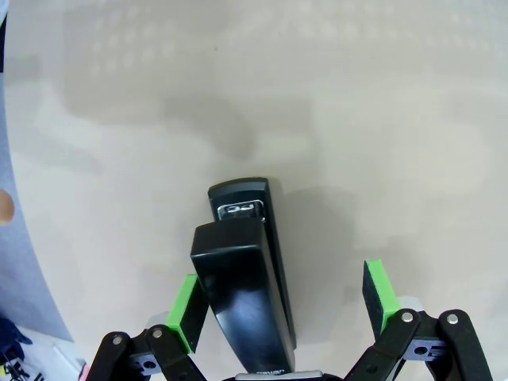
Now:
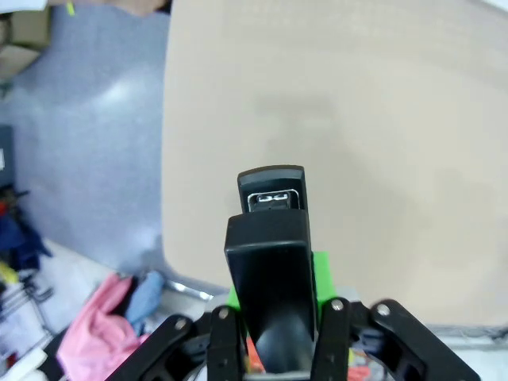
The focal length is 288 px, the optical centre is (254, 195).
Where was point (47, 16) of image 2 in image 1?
out of view
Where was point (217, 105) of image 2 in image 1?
[95, 234]
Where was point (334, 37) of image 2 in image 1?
[270, 58]
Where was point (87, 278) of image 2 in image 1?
[70, 359]
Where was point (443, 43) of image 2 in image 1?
[465, 31]
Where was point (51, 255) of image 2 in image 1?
[29, 341]
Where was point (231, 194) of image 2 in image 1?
hidden
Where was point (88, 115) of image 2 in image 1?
hidden
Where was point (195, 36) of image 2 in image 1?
[33, 121]
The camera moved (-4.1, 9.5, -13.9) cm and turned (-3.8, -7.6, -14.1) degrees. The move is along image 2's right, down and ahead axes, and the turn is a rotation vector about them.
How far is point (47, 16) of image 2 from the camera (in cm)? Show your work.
Same point in image 1: out of view, so can't triangulate
Depth by eye ≈ 127.2 cm
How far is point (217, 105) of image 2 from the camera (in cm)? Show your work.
Same point in image 1: (95, 234)
Lens distortion: too large to triangulate
Depth by eye ≈ 32.4 cm
